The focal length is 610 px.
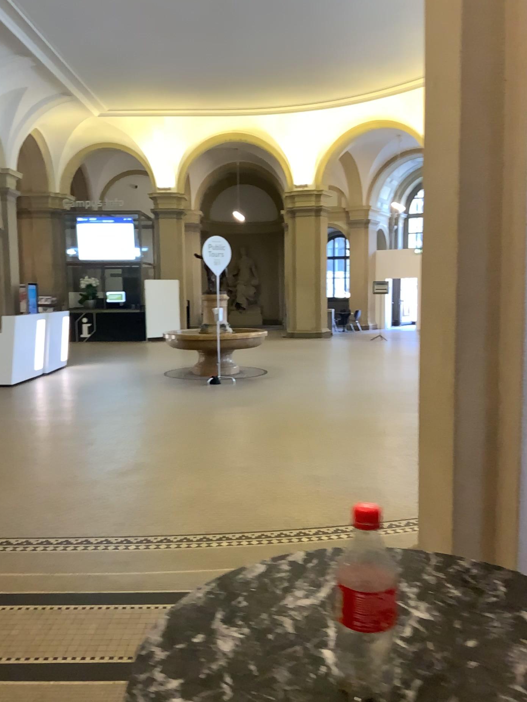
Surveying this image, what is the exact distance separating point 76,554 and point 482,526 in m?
2.33

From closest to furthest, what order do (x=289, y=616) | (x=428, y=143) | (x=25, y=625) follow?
(x=289, y=616), (x=428, y=143), (x=25, y=625)

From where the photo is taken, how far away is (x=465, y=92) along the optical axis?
2.29 m

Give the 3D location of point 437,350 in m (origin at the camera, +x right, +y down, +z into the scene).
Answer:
(0.74, 0.00, 2.58)

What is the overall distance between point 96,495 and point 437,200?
3.29m

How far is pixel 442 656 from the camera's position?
0.74 meters

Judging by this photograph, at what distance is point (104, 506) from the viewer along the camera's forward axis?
14.2 ft

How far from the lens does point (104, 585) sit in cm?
320

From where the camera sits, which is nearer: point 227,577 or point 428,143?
point 227,577

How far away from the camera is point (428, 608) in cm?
84

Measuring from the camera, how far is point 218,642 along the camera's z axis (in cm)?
77

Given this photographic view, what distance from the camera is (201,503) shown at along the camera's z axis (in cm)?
436

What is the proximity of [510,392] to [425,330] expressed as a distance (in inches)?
19.5

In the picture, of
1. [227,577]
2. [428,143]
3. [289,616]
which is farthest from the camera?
[428,143]

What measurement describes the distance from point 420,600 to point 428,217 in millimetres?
1994

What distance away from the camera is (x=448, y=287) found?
2.45m

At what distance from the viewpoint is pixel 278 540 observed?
3.83 metres

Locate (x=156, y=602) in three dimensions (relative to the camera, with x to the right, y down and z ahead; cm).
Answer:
(-53, 124, 302)

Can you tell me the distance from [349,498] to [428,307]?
2222 millimetres

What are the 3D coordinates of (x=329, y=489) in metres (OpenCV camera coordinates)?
(0.50, 1.04, 4.58)

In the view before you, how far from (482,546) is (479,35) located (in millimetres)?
2003
